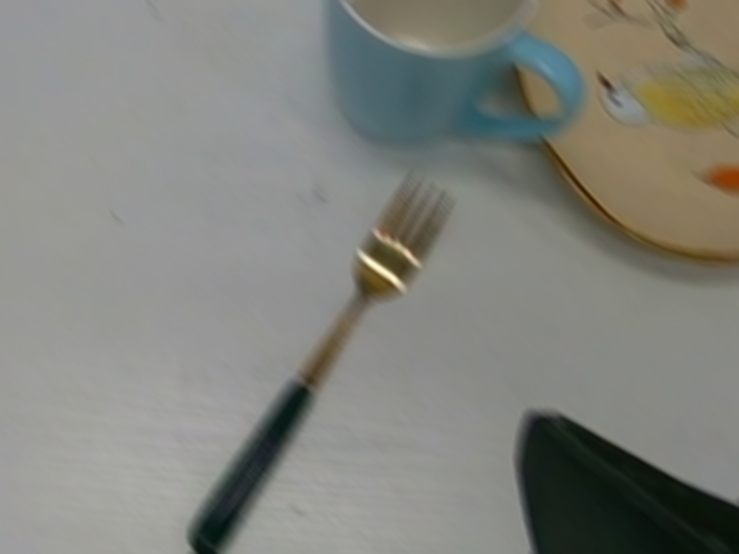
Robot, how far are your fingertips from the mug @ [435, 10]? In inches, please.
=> 12.1 inches.
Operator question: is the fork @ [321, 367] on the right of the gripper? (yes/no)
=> Yes.
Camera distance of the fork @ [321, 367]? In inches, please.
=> 15.5 inches.
